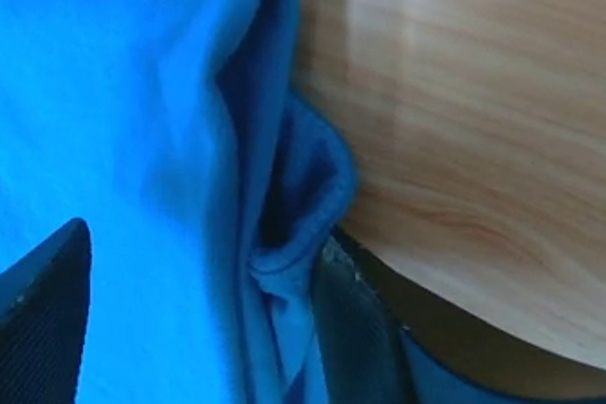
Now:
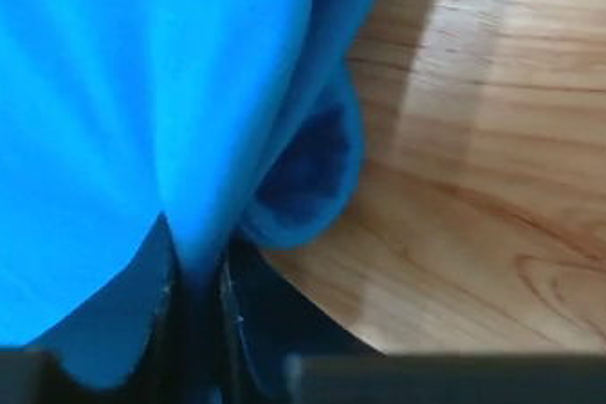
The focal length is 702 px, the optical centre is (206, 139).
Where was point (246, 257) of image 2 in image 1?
on the gripper
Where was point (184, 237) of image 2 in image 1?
moved
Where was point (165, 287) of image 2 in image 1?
on the gripper
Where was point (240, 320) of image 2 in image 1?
on the gripper
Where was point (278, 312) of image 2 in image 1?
on the gripper
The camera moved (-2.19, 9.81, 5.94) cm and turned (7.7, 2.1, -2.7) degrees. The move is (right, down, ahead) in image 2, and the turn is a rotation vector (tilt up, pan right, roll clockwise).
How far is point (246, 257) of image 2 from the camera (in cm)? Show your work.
Same point in image 1: it moves with the camera, so can't triangulate
Estimated depth ≈ 11.8 cm
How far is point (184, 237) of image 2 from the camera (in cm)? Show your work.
Same point in image 1: it moved, so can't triangulate
Estimated depth ≈ 12.0 cm
